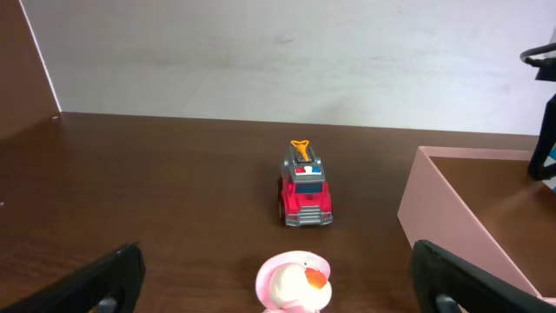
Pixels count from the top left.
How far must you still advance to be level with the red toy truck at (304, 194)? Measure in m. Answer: 0.211 m
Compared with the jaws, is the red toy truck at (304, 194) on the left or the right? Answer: right
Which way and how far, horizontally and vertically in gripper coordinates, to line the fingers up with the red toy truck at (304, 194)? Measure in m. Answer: right by 0.031 m, down by 0.115 m
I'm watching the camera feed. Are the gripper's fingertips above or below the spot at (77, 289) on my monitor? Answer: above
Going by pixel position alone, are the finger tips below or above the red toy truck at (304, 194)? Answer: below
